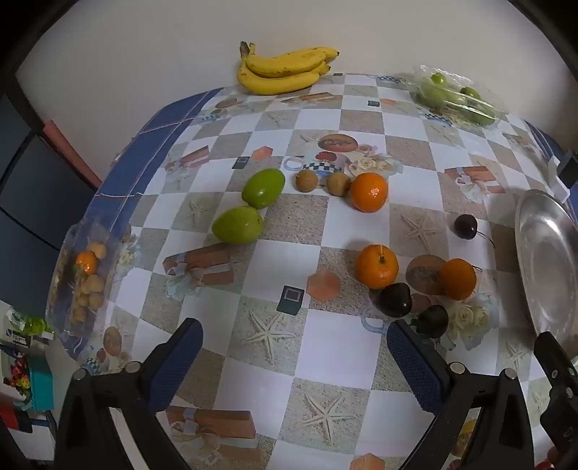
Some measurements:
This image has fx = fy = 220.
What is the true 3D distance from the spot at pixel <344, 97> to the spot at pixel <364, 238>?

0.284 metres

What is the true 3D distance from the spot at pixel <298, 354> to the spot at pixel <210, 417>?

0.108 metres

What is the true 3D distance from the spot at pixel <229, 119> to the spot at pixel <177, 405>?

0.446 metres

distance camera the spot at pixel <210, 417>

0.157 metres

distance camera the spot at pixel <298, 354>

0.176 metres

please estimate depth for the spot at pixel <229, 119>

0.347 metres

